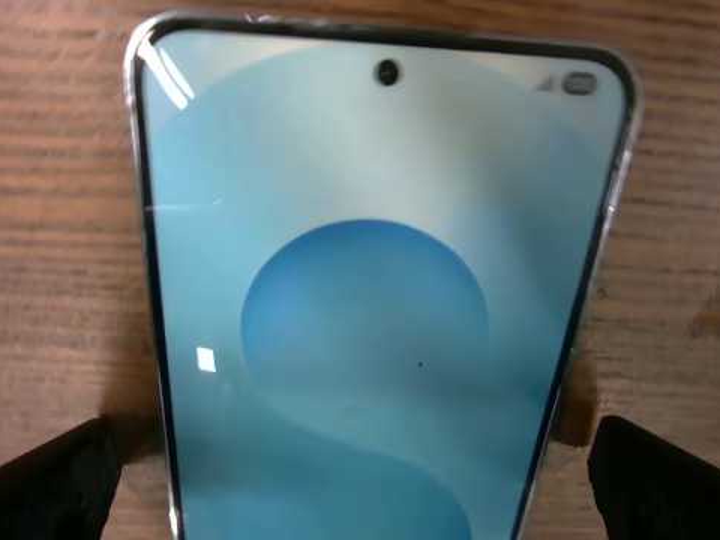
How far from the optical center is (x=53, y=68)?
7.3 cm

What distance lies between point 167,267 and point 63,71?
1.32 inches

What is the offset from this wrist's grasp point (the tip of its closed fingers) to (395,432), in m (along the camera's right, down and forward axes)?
(0.008, -0.002, 0.002)

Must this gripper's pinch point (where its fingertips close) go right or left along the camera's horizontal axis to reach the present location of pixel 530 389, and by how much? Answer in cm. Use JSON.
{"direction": "right", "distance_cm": 3.5}

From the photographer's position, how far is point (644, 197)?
83 millimetres

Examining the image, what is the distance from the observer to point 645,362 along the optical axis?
95 millimetres

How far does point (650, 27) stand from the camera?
0.073 meters

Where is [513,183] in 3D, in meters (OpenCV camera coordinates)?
(0.026, -0.014, 0.081)

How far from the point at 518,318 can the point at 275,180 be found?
0.050 meters

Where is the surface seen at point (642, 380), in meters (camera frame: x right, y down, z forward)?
(0.056, 0.022, 0.096)

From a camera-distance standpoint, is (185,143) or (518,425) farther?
(518,425)

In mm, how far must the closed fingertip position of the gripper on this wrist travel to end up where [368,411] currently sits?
7

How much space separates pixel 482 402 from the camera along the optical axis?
0.312 feet

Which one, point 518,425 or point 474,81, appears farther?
point 518,425

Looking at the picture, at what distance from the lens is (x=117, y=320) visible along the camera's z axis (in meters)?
0.088

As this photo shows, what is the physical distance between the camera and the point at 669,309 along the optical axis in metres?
0.091

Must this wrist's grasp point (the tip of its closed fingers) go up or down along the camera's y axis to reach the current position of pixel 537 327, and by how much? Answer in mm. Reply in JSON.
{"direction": "up", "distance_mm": 23}

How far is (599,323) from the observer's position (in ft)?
0.299

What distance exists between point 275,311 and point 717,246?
3.14 inches

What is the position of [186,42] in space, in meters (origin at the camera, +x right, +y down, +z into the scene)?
(-0.026, -0.034, 0.071)

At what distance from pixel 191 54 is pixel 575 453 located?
105mm

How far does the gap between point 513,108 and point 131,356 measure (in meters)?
0.081

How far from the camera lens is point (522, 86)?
7.6 centimetres

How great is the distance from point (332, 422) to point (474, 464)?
32 millimetres

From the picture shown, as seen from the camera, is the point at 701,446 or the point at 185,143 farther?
the point at 701,446
